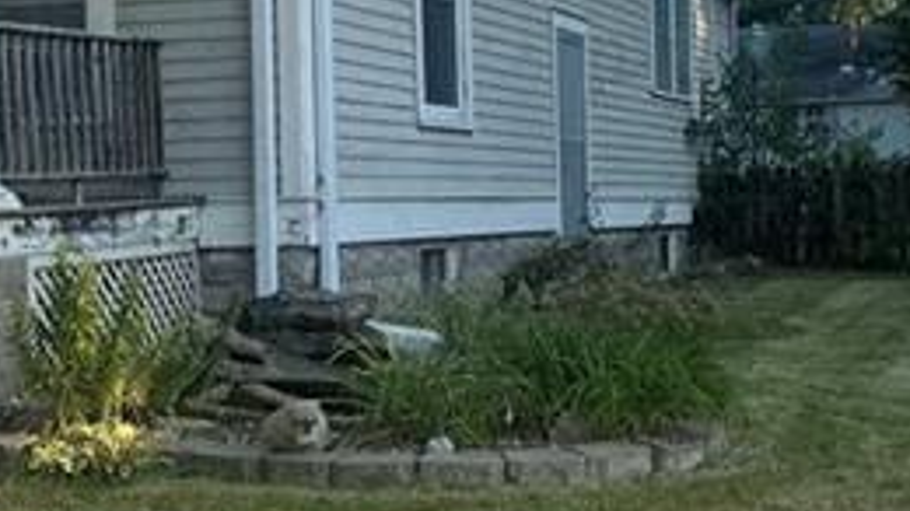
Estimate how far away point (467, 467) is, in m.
6.027
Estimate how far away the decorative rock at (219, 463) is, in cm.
618.8
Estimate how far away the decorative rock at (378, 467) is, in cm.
600.8
